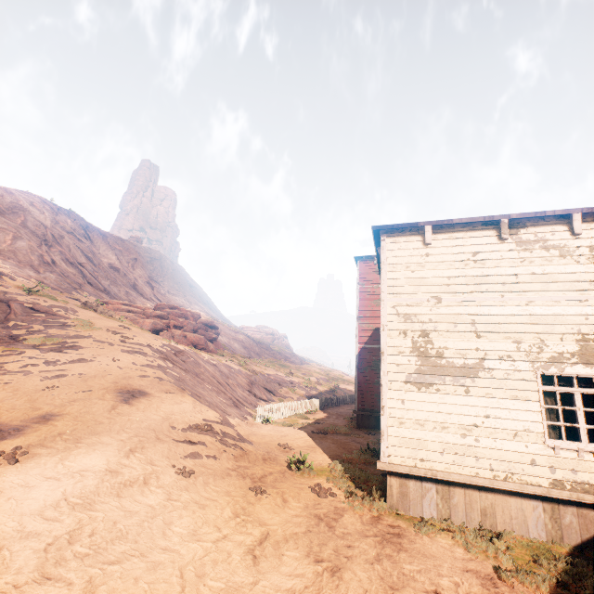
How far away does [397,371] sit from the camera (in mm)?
7508

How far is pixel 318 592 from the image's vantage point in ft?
13.7

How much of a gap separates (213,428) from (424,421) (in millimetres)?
7165

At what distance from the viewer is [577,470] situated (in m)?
6.00

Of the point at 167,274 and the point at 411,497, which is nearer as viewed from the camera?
the point at 411,497

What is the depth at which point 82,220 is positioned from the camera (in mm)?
49375

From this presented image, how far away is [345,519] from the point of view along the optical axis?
20.9 feet

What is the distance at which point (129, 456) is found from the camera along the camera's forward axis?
7.24m

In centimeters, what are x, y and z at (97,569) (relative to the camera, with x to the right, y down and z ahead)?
(-266, 364, 397)

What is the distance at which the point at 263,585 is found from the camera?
421cm

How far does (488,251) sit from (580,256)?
187cm

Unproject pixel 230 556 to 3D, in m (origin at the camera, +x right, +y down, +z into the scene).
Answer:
(-1.06, 4.16, 4.76)

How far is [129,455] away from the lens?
23.9 feet

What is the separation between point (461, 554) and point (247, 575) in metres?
3.88

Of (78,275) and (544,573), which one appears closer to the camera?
(544,573)

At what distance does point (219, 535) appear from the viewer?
208 inches

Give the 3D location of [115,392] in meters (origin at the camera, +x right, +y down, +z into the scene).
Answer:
(-6.66, 3.49, 10.91)

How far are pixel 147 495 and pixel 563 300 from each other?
999 cm

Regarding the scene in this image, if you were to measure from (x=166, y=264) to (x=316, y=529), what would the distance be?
74.7 meters

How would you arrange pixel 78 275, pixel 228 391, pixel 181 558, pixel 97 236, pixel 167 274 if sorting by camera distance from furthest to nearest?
pixel 167 274 > pixel 97 236 > pixel 78 275 > pixel 228 391 > pixel 181 558

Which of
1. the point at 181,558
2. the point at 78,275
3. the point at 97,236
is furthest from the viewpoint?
the point at 97,236

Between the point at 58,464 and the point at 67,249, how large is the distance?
37.5 meters

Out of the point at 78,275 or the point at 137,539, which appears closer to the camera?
the point at 137,539
